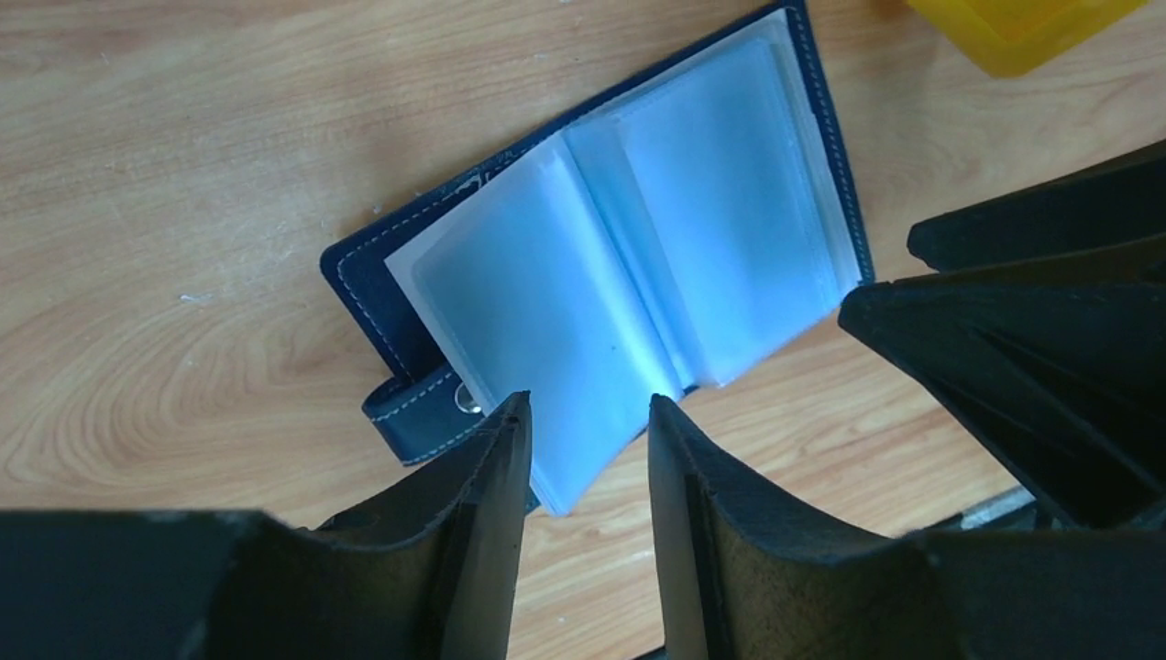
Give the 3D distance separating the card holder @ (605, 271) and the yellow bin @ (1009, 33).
Around 12.7 centimetres.
